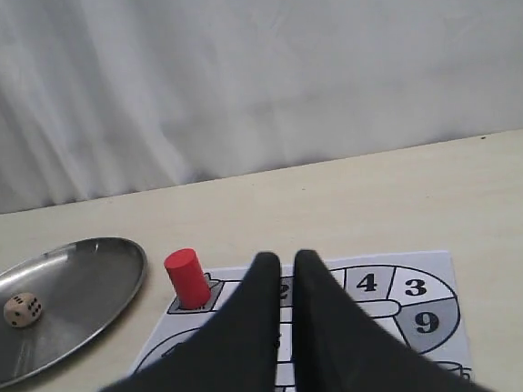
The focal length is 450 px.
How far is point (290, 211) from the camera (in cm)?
61.5
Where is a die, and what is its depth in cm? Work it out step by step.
Pixel: (23, 308)
Opposite edges: (15, 296), (29, 323)
Size in the image = sqrt((29 - 15)^2 + (323 - 296)^2) = 30 px
True size: about 3.6 cm
Depth = focal length * true size / size in the image = 450 * 3.6 / 30 = 54.0 cm
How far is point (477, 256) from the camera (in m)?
0.441
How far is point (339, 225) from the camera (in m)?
0.552
